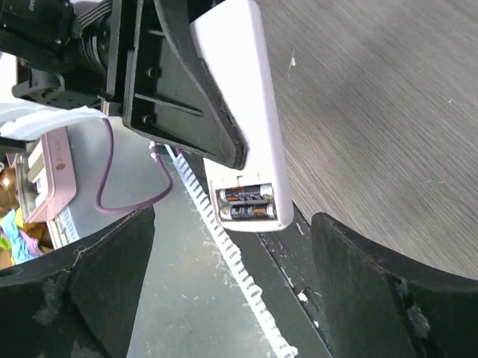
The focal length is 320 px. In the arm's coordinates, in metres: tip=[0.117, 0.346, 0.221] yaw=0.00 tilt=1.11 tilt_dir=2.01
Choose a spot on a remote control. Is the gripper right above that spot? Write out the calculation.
Remote control: at (248, 112)
Spot straight below the gripper: (278, 213)
Offset right in the image ≈ -0.011 m
Offset up in the image ≈ 0.056 m
Image right, in the arm's axes = (cos(yaw), sin(yaw)) = (cos(0.00), sin(0.00)) = (1.000, 0.000)
Image up, in the arm's axes = (-sin(yaw), cos(yaw)) = (0.000, 1.000)
Move = offset right × image right + offset up × image up = -0.011 × (1.000, 0.000) + 0.056 × (0.000, 1.000) = (-0.011, 0.056) m
Goal = tip + move = (0.117, 0.346) + (-0.011, 0.056) = (0.106, 0.402) m
Length of the move = √((-0.011)² + 0.056²) = 0.057 m
Lined up (within 0.02 m)? 0.057 ≥ 0.02, so no
